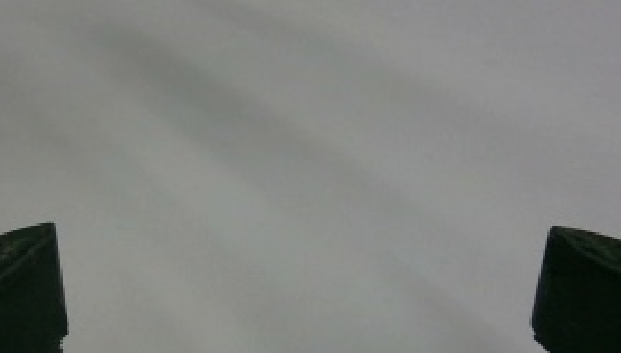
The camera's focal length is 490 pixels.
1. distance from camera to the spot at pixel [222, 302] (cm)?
The spot at pixel [222, 302] has a depth from the camera of 16.0cm.
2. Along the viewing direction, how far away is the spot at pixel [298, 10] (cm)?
In this image, the depth of the spot at pixel [298, 10] is roughly 33.5cm.
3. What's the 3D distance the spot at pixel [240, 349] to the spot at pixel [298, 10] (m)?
From the spot at pixel [240, 349] to the spot at pixel [298, 10] it is 0.250m.
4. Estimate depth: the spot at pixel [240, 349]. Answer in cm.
The spot at pixel [240, 349] appears at a camera distance of 14.8cm.
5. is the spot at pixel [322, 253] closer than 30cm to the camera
yes
